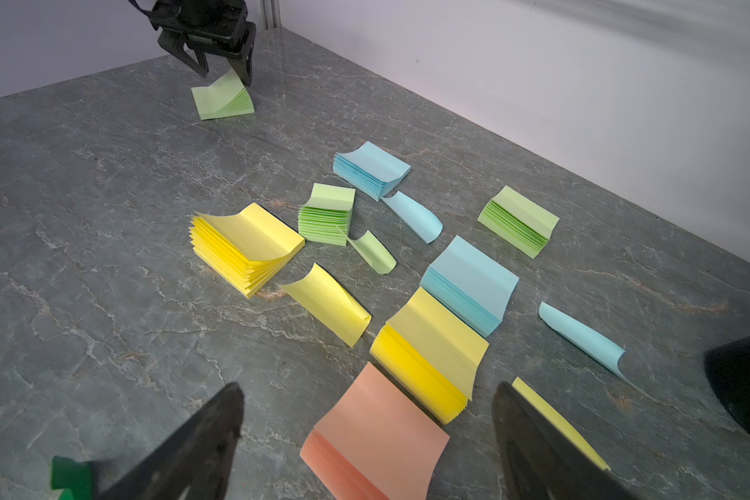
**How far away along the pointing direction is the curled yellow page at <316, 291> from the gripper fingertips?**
0.16 m.

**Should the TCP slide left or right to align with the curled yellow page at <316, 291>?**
Left.

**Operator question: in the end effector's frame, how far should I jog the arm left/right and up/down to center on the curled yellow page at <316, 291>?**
Left 0.05 m, then down 0.08 m.

